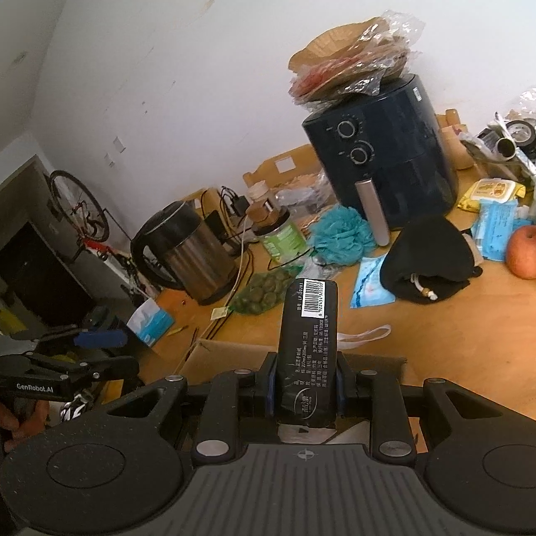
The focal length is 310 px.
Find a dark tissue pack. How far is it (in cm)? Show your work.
Location: (308, 340)
Opposite edges: (278, 352), (336, 353)
Size in the image = sqrt((336 - 278)^2 + (353 - 352)^2) = 58 px
Actual size ≈ 2.3 cm
Distance = focal length * actual size / size in the image = 310 * 2.3 / 58 = 12.3 cm
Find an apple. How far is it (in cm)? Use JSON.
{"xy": [524, 253], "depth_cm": 34.4}
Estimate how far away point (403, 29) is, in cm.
37.9
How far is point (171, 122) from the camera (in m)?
1.100
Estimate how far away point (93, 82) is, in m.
1.060
